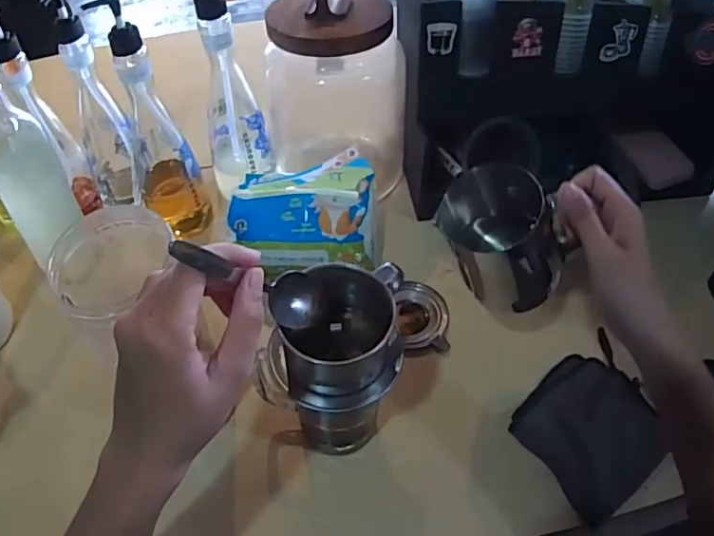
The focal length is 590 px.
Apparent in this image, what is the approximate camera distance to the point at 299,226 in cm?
54.6

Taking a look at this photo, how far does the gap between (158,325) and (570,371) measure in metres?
0.399

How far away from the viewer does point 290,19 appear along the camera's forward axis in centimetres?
51.6

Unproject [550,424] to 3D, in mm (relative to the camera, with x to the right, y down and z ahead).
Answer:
(174, 136, 484)

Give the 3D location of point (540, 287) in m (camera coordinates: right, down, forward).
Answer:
(0.142, 0.016, 0.436)

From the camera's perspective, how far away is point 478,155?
0.635 metres

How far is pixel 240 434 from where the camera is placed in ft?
1.592

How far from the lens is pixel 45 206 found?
498mm

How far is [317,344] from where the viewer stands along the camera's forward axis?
0.392m

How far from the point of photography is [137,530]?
0.280 m

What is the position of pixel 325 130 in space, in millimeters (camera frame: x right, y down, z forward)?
(-38, -174, 727)

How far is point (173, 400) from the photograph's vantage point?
264 mm

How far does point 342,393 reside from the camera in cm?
39.6
